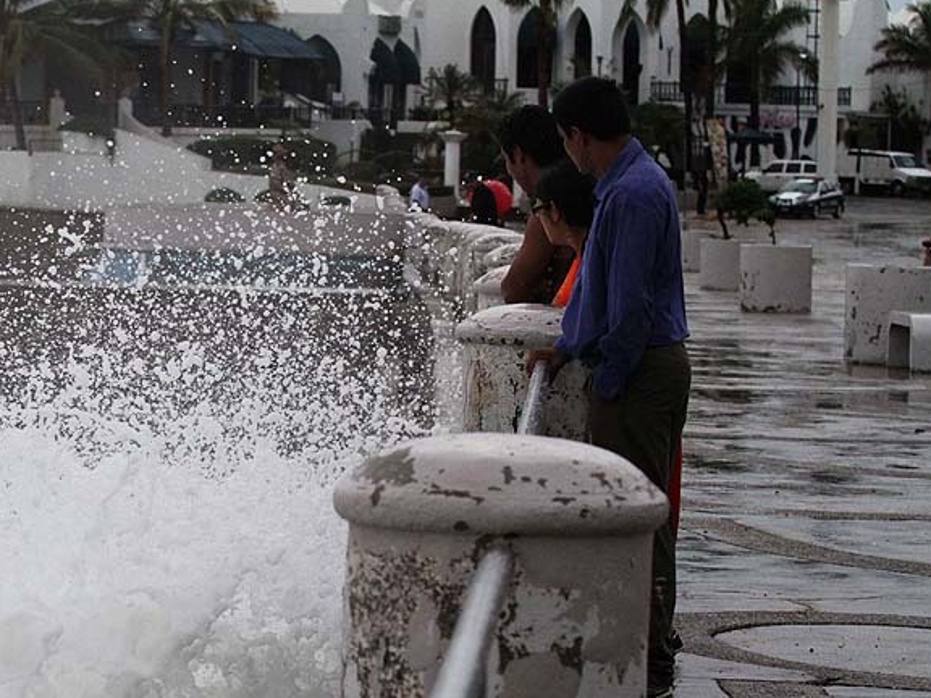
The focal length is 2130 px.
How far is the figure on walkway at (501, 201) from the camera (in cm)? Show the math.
Opposite edges: (489, 178), (505, 222)
Real size ≈ 34.1 cm
Apparent size = sqrt((505 - 489)^2 + (222 - 178)^2) = 47 px
Distance = focal length * real size / apparent size = 2130 * 34.1 / 47 = 1545.4 cm
